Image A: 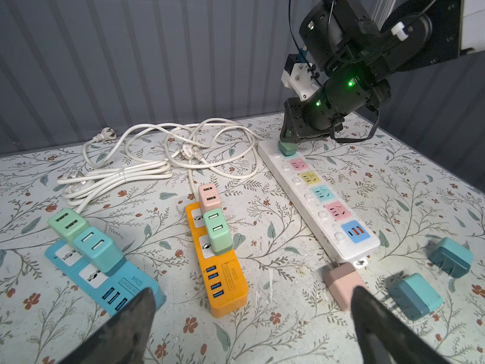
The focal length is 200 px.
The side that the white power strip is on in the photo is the right.
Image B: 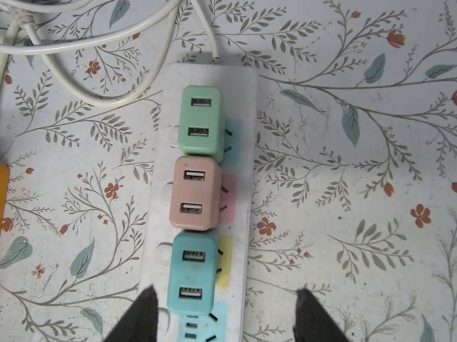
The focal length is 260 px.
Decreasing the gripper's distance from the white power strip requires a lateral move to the left.
